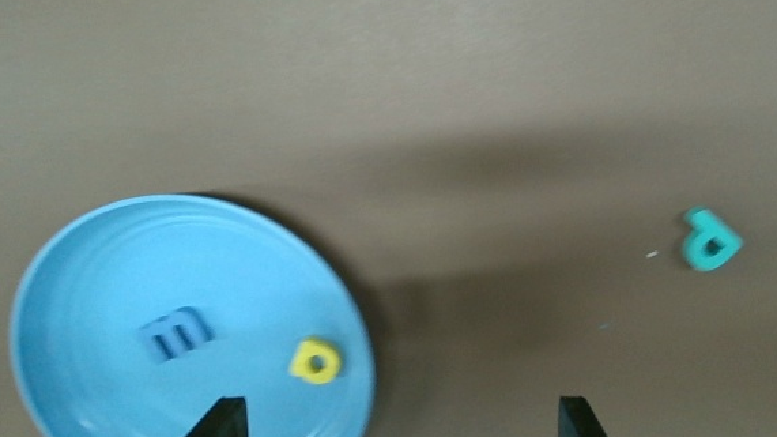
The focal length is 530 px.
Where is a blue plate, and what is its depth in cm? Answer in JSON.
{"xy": [80, 286], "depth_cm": 29.0}
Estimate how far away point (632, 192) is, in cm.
28.0
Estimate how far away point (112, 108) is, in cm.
28.0
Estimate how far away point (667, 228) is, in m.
0.284
